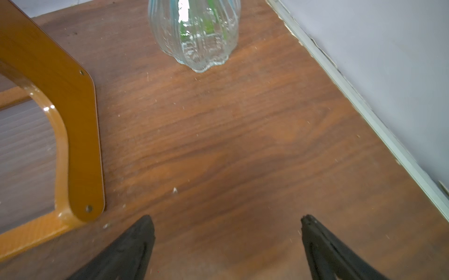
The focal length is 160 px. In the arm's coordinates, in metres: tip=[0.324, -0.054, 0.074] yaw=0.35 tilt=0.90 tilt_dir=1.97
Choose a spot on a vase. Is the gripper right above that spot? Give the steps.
Vase: pixel (194, 26)
Where the gripper would land: (230, 221)
Error right in the image ≈ -0.038 m
Error up in the image ≈ 0.186 m
Image right, in the arm's axes = (cos(yaw), sin(yaw)) = (cos(0.35), sin(0.35)) = (0.939, 0.343)
Image up, in the arm's axes = (-sin(yaw), cos(yaw)) = (-0.343, 0.939)
Move = error right × image right + error up × image up = -0.038 × (0.939, 0.343) + 0.186 × (-0.343, 0.939) = (-0.099, 0.162) m
New position = tip + move = (0.324, -0.054) + (-0.099, 0.162) = (0.225, 0.108) m
Length of the move = √((-0.099)² + 0.162²) = 0.190 m
Lined up (within 0.02 m)? 0.190 ≥ 0.02, so no
